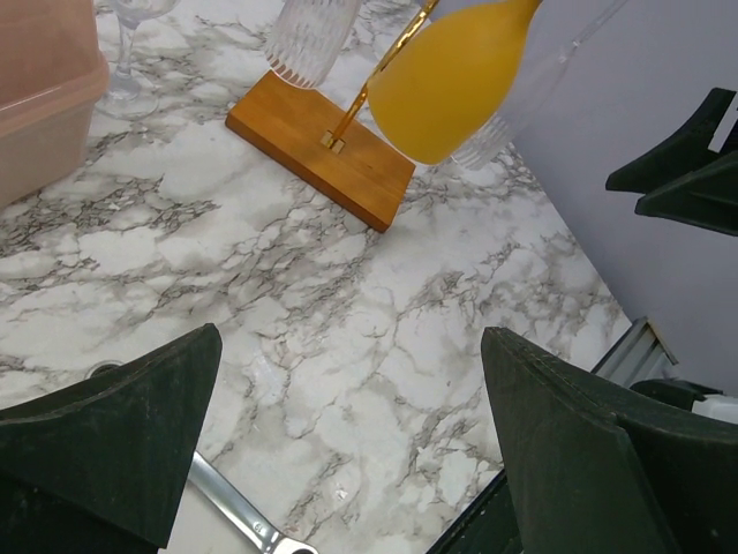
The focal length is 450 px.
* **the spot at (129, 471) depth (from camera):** 9.3 cm
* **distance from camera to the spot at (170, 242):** 40.1 cm
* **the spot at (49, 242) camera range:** 35.1 cm
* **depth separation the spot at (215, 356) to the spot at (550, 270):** 54.1 cm
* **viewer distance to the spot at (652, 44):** 62.7 cm
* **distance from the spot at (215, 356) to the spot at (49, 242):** 29.3 cm
